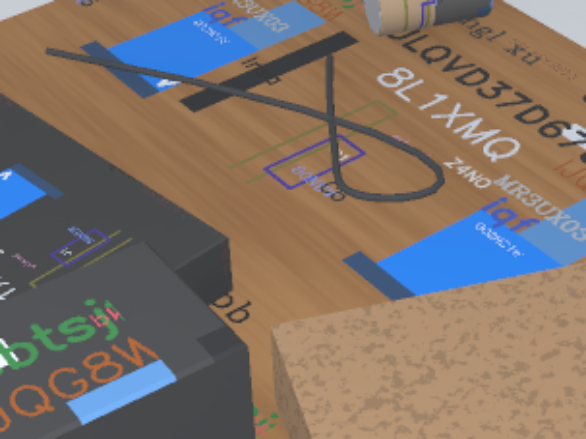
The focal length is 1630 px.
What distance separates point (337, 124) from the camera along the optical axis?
647 mm

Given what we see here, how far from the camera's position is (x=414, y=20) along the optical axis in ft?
2.26

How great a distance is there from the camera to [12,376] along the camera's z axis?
0.933 ft

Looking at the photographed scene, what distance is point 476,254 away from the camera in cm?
58.1

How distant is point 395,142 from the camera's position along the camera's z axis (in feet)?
2.08

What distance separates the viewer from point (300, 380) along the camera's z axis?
0.49 m
